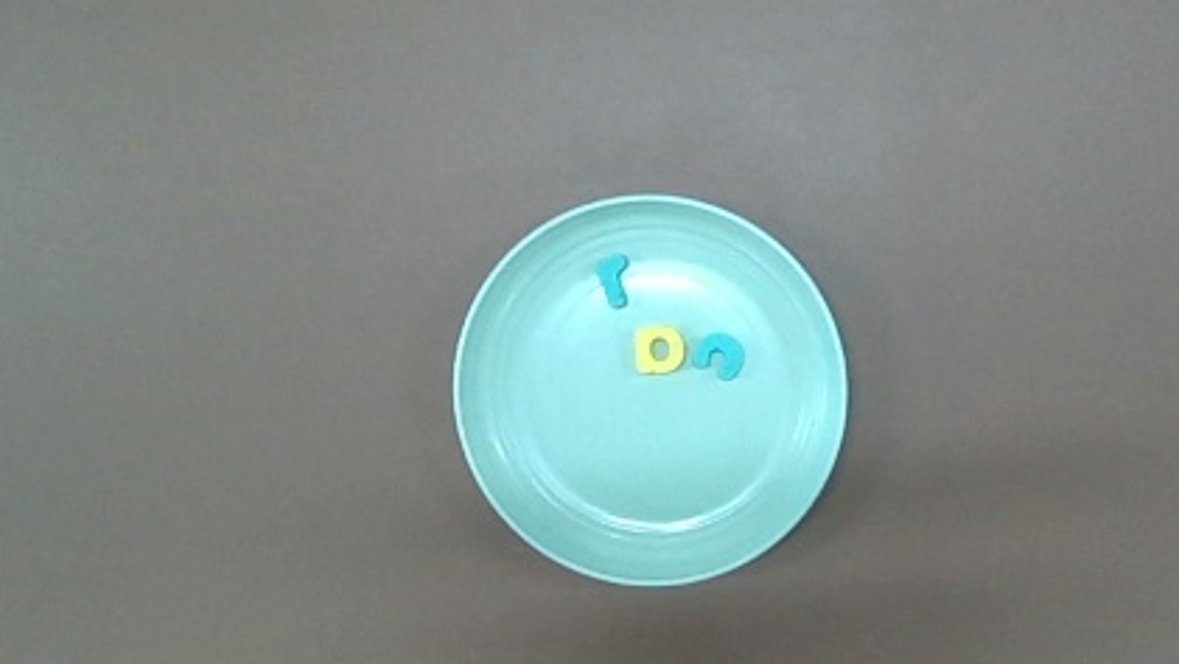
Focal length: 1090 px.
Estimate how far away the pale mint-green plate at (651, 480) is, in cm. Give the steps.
Physical size ≈ 19.8 cm
Opposite edges: (455, 390), (847, 390)
Apparent size = 847 - 455 = 392 px
Depth = focal length * physical size / apparent size = 1090 * 19.8 / 392 = 55.1 cm
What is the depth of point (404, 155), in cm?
55.9
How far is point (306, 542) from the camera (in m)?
0.586
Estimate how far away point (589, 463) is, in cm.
56.9
